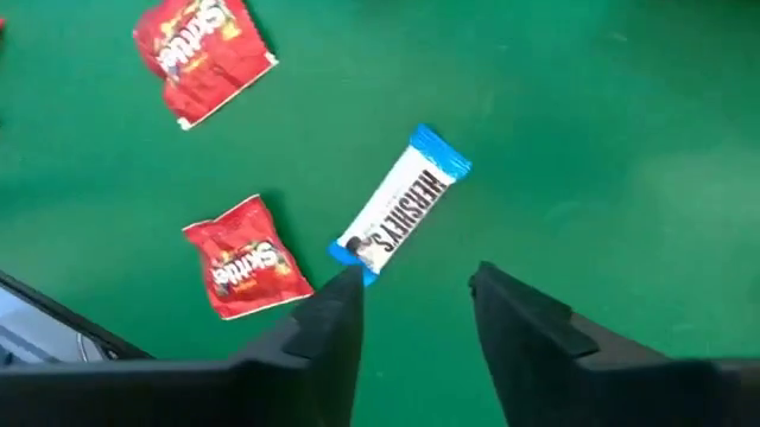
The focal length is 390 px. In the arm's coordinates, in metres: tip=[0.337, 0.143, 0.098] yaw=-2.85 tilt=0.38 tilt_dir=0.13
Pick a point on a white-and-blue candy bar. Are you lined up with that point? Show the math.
White-and-blue candy bar: pixel (401, 212)
Spot straight below the gripper: (478, 196)
Gap right in the picture ≈ -0.039 m
Gap up in the picture ≈ -0.011 m
Picture right, in the arm's axes = (cos(yaw), sin(yaw)) = (cos(-2.85), sin(-2.85)) = (-0.958, -0.287)
Picture up, in the arm's axes = (-sin(yaw), cos(yaw)) = (0.287, -0.958)
Move = gap right × picture right + gap up × picture up = -0.039 × (-0.958, -0.287) + (-0.011) × (0.287, -0.958) = (0.034, 0.022) m
Goal = tip + move = (0.337, 0.143) + (0.034, 0.022) = (0.371, 0.165) m
Distance to move = √(0.034² + 0.022²) = 0.040 m
Lined up (within 0.02 m)? 0.040 ≥ 0.02, so no
